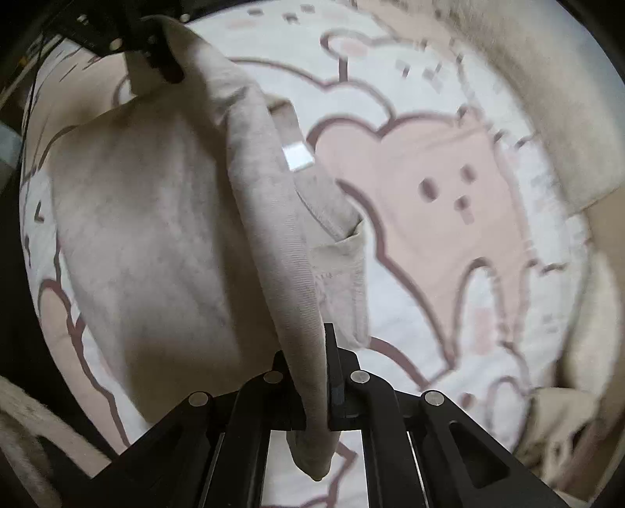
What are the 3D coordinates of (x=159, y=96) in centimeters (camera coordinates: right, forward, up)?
(-14.8, 15.1, 16.4)

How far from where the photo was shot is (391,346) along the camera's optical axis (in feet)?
0.66

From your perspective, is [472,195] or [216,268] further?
[472,195]

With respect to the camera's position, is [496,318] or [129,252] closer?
[129,252]

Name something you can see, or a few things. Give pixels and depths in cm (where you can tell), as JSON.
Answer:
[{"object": "white label", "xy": [298, 155], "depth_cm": 18.9}, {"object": "garment", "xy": [156, 235], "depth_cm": 15.6}, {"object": "fluffy cream blanket", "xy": [547, 98]}, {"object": "bear-print sheet", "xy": [449, 195], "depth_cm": 22.7}]

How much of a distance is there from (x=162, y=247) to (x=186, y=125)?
10.5cm

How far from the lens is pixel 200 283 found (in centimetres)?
16.4

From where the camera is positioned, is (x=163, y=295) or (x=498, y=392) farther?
(x=498, y=392)

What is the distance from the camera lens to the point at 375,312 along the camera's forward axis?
0.20 m

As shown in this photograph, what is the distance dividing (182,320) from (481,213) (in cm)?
32.9

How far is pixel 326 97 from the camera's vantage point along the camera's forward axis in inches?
8.06

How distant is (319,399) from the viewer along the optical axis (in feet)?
0.24

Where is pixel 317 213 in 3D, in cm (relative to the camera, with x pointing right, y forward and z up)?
(0.2, 18.7, 4.2)

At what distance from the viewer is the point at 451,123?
23.8 cm

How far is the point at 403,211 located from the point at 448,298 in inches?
3.97

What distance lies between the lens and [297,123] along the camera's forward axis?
190mm

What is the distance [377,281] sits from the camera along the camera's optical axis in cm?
20.2

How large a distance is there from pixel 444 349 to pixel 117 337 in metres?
0.31
